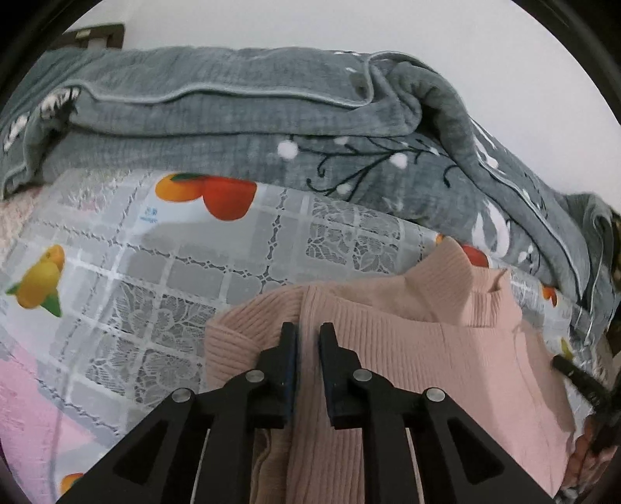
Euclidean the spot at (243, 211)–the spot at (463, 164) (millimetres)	255
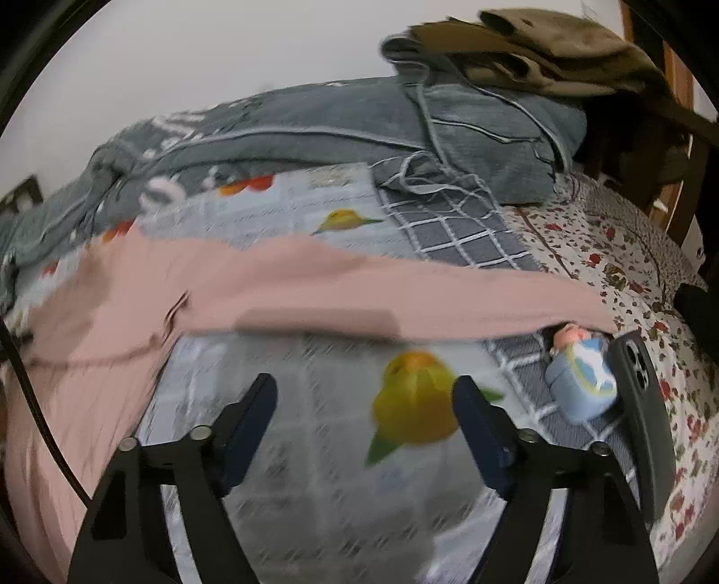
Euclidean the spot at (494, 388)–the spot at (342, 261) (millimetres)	147
